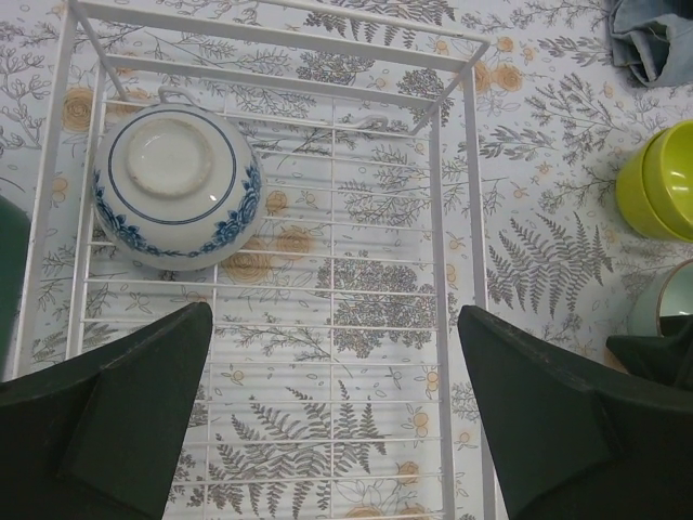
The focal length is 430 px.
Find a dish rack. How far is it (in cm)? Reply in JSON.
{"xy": [306, 295], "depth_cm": 35.5}
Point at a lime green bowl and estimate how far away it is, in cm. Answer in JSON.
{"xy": [636, 208], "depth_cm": 39.2}
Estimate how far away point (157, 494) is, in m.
0.11
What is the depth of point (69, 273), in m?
0.32
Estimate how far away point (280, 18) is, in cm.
39.1
